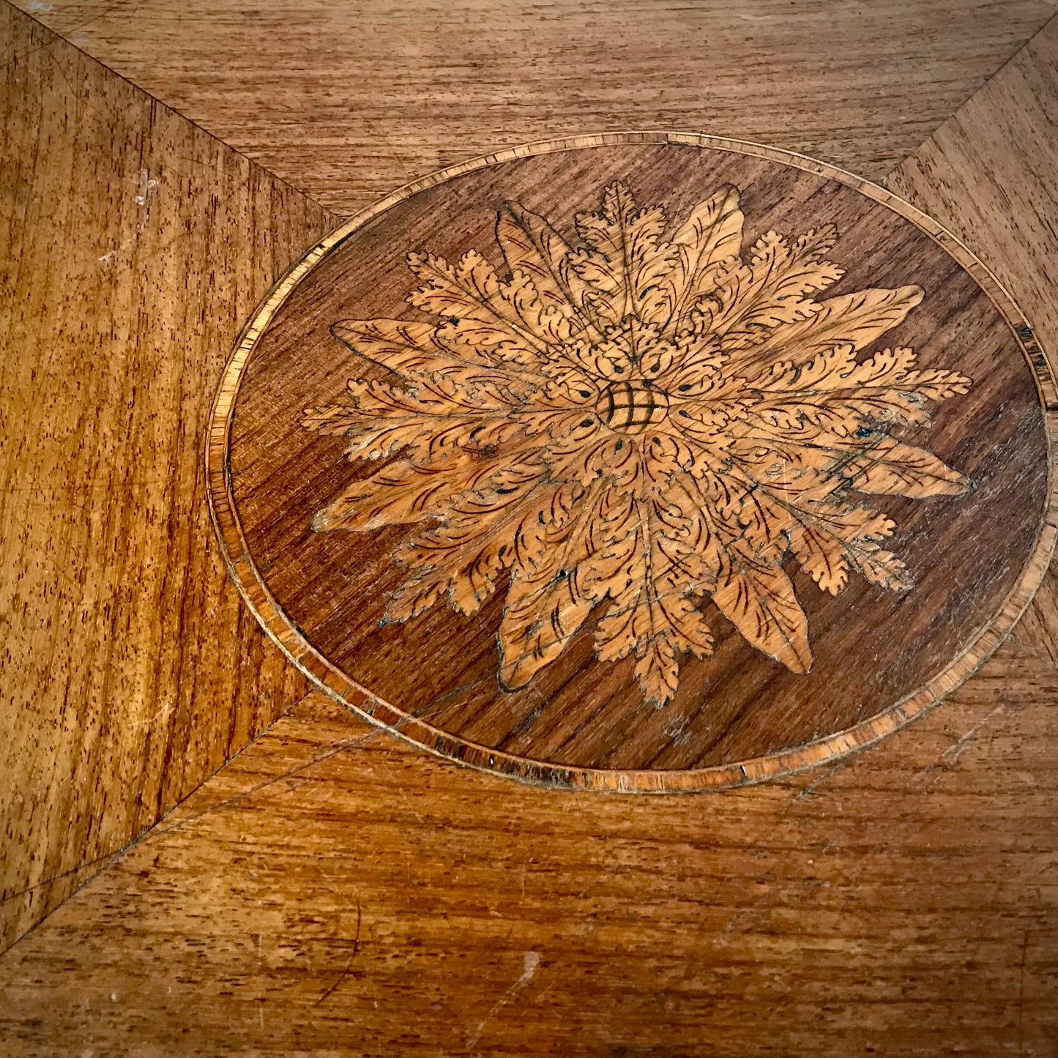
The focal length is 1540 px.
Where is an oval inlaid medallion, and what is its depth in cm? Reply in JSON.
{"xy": [639, 463], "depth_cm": 49.2}
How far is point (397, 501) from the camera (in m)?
0.490
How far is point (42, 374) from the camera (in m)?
0.523
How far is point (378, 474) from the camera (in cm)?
49.5
